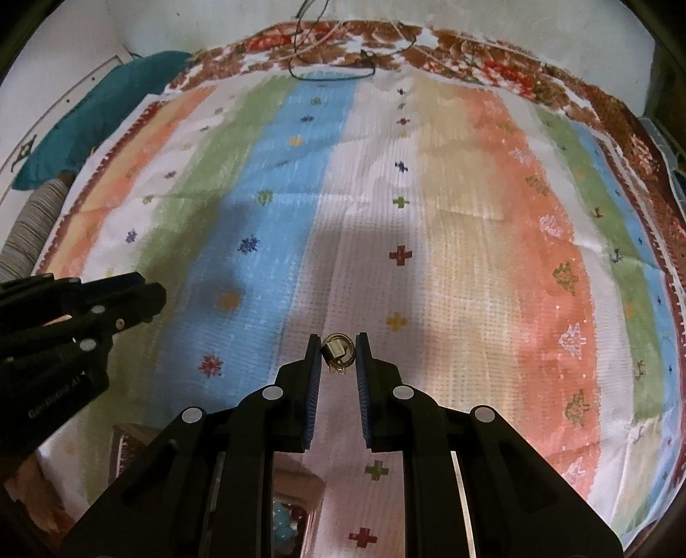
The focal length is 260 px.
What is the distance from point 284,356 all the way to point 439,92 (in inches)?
19.65

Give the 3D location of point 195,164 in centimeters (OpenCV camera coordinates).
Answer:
(-21.2, -16.8, 31.4)

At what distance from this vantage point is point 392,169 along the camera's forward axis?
0.271 meters

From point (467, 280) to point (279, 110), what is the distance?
1.244ft

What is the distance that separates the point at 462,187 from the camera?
25.8cm

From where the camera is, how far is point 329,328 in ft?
0.655

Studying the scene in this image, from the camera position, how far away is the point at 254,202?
0.265 m

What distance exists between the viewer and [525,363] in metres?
0.176

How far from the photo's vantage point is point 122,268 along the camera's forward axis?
237 mm

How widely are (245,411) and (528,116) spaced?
2.028 ft

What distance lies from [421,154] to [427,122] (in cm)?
9.3

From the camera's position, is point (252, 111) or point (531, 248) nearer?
point (531, 248)

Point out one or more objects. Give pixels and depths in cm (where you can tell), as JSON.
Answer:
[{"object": "striped fabric roll", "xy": [39, 223]}, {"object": "small gold earring", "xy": [339, 354], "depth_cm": 11.8}, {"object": "teal cushion", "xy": [86, 125]}]

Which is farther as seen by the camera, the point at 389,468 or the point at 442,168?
the point at 442,168

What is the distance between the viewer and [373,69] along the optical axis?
0.435 meters

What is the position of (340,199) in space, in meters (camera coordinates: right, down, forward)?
(-0.002, -0.081, 0.256)

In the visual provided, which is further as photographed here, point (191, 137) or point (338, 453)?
point (191, 137)

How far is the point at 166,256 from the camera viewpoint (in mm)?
243
